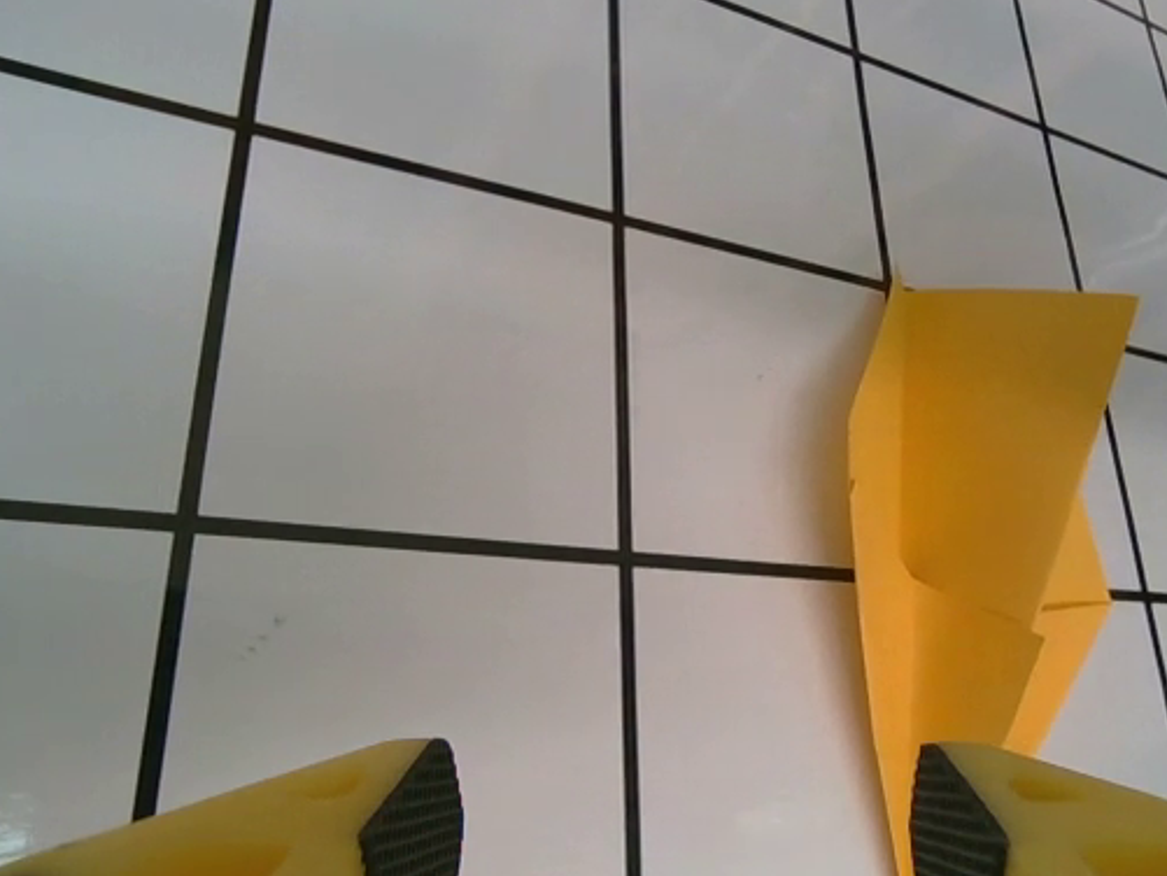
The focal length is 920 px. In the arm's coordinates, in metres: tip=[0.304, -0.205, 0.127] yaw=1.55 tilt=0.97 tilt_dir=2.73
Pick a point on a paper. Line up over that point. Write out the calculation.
Paper: pixel (986, 385)
Going straight down, the gripper lands at: (405, 810)
Error right in the picture ≈ 0.148 m
Error up in the picture ≈ 0.119 m
Picture right, in the arm's axes = (cos(yaw), sin(yaw)) = (cos(1.55), sin(1.55)) = (0.021, 1.000)
Picture up, in the arm's axes = (-sin(yaw), cos(yaw)) = (-1.000, 0.021)
Move = error right × picture right + error up × picture up = 0.148 × (0.021, 1.000) + 0.119 × (-1.000, 0.021) = (-0.116, 0.150) m
New position = tip + move = (0.304, -0.205) + (-0.116, 0.150) = (0.188, -0.055) m
Distance to move = √((-0.116)² + 0.150²) = 0.190 m
Lined up before moving (within 0.02 m)? 0.190 ≥ 0.02, so no
